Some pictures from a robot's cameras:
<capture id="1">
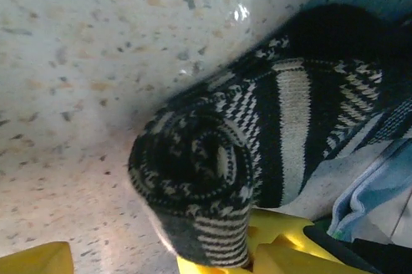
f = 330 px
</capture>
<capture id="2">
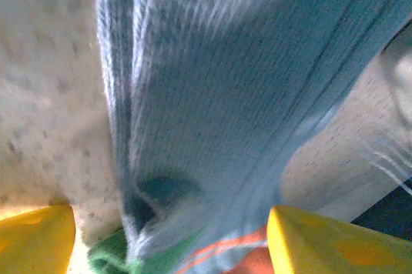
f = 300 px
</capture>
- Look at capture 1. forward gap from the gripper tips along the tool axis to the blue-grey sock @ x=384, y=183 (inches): 6
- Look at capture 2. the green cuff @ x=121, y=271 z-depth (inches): 5
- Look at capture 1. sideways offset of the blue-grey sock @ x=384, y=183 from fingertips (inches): right: 7
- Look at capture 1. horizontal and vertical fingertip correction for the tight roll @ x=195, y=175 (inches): right: 0, up: 1
